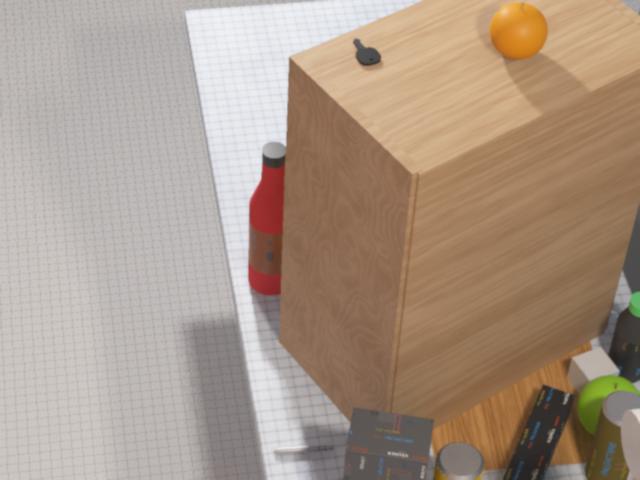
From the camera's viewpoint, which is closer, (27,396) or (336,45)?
(336,45)

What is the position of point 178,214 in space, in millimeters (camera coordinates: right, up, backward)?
(-281, 51, -3235)

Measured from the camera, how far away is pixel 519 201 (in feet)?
5.750

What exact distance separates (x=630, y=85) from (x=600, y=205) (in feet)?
0.590

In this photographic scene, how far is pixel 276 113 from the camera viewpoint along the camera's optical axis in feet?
7.728

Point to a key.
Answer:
(366,54)

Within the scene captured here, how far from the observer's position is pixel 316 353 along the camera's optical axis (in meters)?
1.974

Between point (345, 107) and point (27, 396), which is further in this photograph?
point (27, 396)

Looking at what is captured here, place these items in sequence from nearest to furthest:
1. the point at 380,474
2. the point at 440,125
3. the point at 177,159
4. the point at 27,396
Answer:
1. the point at 440,125
2. the point at 380,474
3. the point at 27,396
4. the point at 177,159

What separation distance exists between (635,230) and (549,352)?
82.5cm

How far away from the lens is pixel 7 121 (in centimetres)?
340.3

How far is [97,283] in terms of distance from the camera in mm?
3099

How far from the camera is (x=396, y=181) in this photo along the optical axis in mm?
1635

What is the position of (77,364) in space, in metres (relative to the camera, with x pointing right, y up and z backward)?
(-0.441, -0.227, -2.960)

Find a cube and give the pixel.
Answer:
[590,368]

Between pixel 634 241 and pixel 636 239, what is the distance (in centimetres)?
1.2

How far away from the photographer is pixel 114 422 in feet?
9.425

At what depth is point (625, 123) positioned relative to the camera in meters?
1.784

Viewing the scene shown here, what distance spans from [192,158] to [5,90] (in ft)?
1.484
